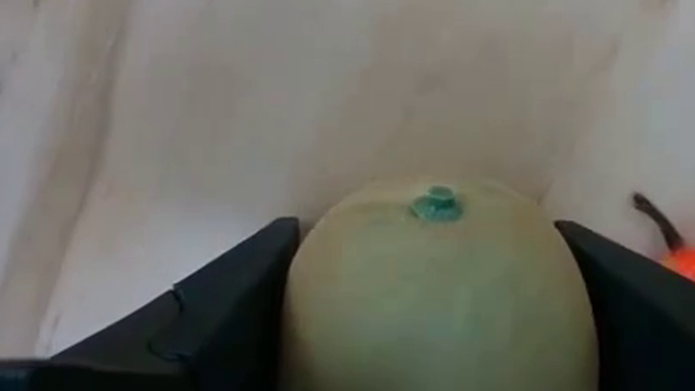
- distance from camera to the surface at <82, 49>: 96 millimetres
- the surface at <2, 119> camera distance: 100 millimetres
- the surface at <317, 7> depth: 95 millimetres
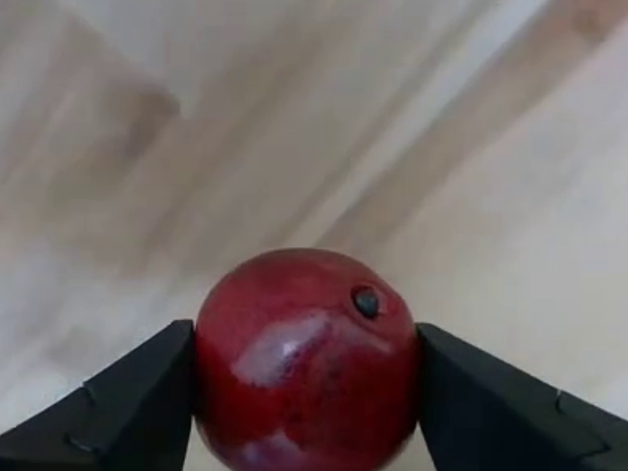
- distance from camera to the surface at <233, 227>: 122 millimetres
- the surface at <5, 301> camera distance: 119 millimetres
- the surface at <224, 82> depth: 112 millimetres
